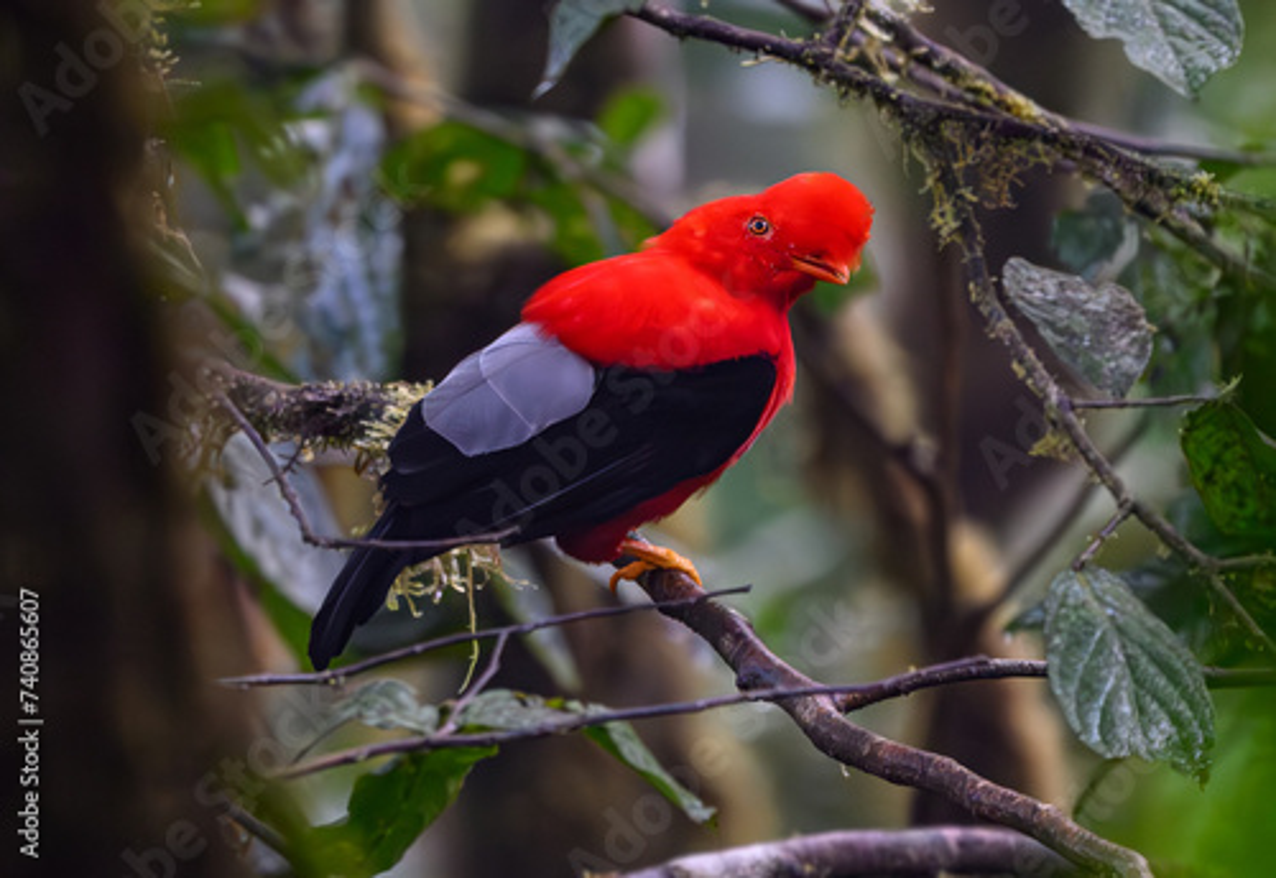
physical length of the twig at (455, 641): 192 millimeters
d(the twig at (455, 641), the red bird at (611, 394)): 275 millimeters
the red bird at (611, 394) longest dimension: 362 millimeters
